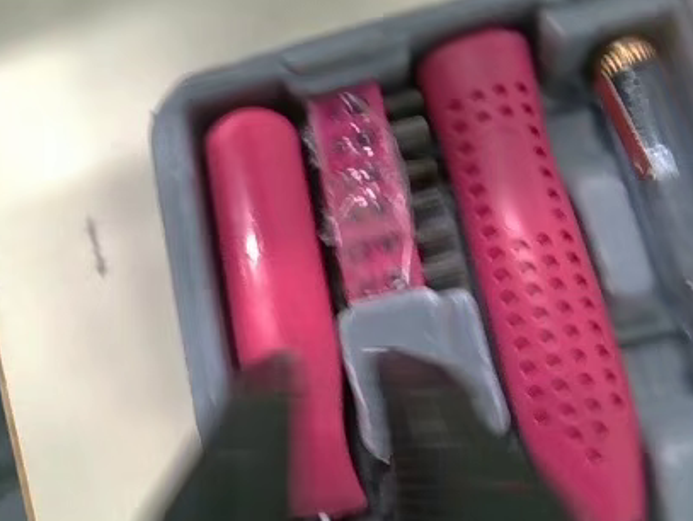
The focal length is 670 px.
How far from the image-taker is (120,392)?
154mm

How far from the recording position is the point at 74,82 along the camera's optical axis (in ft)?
0.576

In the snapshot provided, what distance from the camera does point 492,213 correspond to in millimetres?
136

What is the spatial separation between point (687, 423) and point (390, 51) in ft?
0.308

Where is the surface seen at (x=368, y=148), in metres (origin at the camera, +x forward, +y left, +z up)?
(0.143, -0.004, 0.023)

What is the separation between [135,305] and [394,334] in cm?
6.6

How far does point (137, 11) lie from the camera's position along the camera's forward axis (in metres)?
0.178

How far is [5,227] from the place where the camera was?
0.168 m

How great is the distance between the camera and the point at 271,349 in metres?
0.131

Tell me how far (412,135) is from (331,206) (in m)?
0.023

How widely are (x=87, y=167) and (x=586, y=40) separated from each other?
119 mm

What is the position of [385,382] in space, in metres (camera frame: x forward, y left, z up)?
(0.092, -0.005, -0.017)

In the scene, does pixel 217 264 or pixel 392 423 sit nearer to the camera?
pixel 392 423

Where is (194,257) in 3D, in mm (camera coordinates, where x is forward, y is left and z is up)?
(141, 32, 1)

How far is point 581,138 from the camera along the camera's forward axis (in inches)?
5.79

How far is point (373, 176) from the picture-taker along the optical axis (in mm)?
141

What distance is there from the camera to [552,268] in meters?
0.132

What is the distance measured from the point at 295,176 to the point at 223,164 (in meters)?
0.016

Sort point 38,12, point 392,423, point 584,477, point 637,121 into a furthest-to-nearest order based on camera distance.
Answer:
point 38,12 → point 637,121 → point 584,477 → point 392,423

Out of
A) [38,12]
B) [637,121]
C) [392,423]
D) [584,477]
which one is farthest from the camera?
[38,12]

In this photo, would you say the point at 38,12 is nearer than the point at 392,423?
No

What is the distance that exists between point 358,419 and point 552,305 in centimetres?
4.3

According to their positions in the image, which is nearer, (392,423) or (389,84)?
(392,423)
